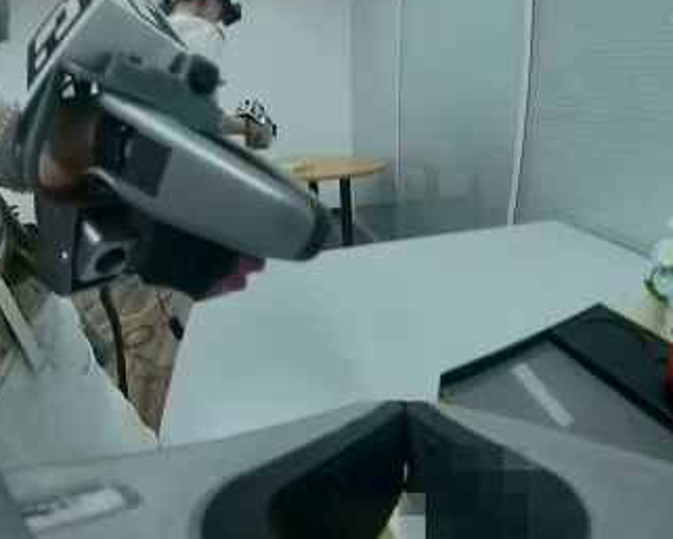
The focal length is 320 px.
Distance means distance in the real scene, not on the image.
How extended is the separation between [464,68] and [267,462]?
1.564 m

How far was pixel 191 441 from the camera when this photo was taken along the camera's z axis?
12.11 inches

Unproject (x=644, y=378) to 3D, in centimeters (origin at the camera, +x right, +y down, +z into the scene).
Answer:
(28.2, 11.2, 20.5)

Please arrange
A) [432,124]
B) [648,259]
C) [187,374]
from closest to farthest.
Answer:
[187,374] → [648,259] → [432,124]

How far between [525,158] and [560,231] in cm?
36.0

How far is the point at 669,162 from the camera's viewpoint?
47.1 centimetres

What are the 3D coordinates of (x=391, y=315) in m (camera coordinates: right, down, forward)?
(0.082, 0.072, 0.480)

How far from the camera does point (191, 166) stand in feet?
0.339

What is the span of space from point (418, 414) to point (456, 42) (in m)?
1.629

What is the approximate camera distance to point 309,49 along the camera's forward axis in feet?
8.567

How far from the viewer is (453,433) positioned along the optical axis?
0.080m

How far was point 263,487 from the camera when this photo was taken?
0.056 m

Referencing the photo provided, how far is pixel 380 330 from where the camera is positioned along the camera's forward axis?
0.452 meters

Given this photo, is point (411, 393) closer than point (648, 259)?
Yes

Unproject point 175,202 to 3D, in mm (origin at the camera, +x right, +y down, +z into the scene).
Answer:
(-57, -22, 107)

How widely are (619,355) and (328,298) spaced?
425 millimetres

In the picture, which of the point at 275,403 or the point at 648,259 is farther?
the point at 648,259

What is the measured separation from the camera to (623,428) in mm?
182

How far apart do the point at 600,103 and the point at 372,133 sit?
196.5cm

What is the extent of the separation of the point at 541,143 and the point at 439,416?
111.5cm

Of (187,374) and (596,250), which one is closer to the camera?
(187,374)

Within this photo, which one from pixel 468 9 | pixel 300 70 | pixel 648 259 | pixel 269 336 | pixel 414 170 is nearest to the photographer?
pixel 269 336

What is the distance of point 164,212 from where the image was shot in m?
0.109
